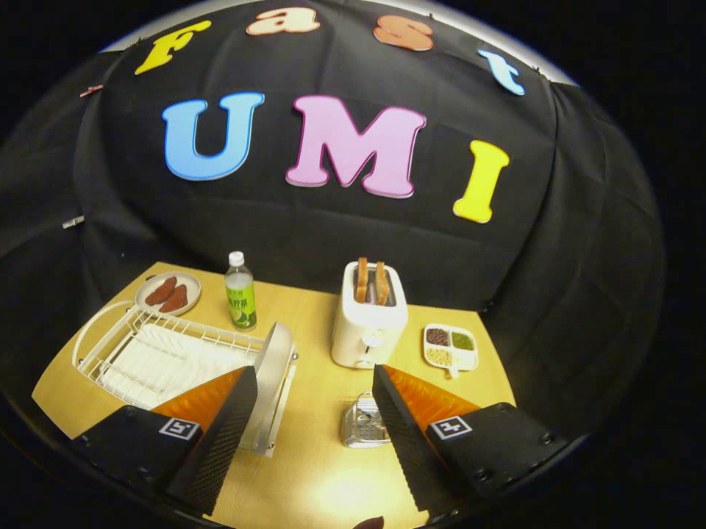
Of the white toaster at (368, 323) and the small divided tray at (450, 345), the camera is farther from the small divided tray.
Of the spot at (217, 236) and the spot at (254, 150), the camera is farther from the spot at (217, 236).
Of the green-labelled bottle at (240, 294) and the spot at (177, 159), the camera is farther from the spot at (177, 159).
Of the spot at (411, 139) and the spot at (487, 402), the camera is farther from the spot at (411, 139).
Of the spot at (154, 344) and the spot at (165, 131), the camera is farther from the spot at (165, 131).
